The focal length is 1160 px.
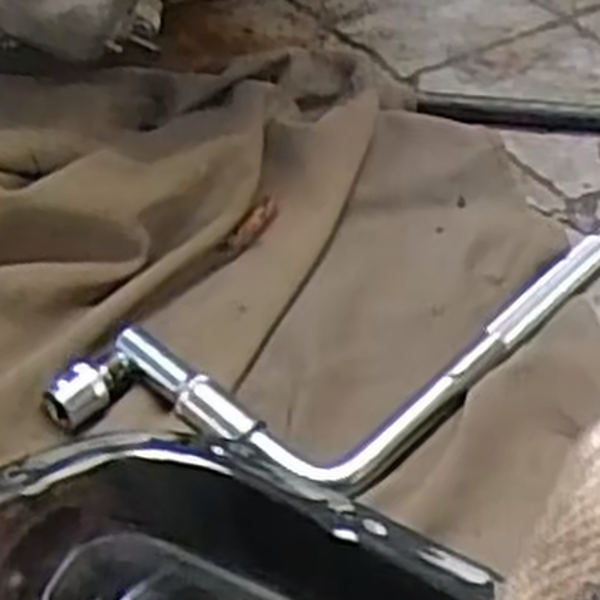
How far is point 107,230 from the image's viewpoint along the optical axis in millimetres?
557

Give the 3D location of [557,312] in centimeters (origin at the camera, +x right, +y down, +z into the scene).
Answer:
(12.7, 0.6, 58.4)

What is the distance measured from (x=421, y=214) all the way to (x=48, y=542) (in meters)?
0.328

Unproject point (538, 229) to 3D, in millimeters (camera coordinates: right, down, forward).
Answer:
(126, -38, 623)

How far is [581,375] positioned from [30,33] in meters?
0.326

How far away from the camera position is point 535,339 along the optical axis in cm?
56.4

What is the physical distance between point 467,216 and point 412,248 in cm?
4.1

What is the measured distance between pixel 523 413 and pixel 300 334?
0.107 meters

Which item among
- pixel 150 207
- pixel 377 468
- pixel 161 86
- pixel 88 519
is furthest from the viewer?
pixel 161 86

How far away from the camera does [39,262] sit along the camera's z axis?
21.83 inches

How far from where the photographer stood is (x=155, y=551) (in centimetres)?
38.1

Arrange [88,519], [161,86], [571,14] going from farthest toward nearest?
[571,14] → [161,86] → [88,519]

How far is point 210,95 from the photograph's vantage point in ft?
2.104

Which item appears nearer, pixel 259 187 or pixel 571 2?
pixel 259 187

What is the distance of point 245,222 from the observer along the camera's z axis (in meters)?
0.598

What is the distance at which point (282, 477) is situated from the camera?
39.5 cm

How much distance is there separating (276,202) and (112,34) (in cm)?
12.5

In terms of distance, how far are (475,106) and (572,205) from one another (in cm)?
9.1

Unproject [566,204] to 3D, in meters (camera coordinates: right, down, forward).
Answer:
(0.151, -0.055, 0.663)

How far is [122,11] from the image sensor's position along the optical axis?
59.6 cm

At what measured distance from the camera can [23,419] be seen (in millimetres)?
505

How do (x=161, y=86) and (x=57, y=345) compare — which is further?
(x=161, y=86)
